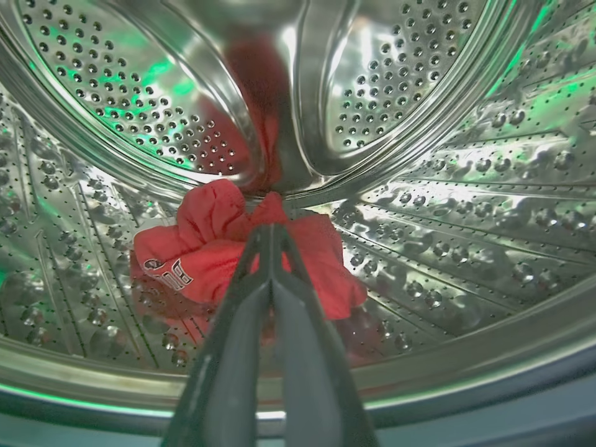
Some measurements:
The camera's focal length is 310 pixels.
### Which is the closer of the two, pixel x=477, y=351 or pixel x=278, y=105?
pixel x=477, y=351

### Which is the closer of the two, pixel x=293, y=190 or pixel x=410, y=416?
pixel x=410, y=416

### Which is the closer of the two, pixel x=447, y=373 or pixel x=554, y=366?
pixel x=554, y=366

### Estimate the distance from the camera to pixel x=473, y=385. I need it in millimeters.
approx. 128 mm

### Not the pixel distance, the real one: how far is pixel x=293, y=190 from pixel x=477, y=351? I need it in millimeters.
approx. 311 mm

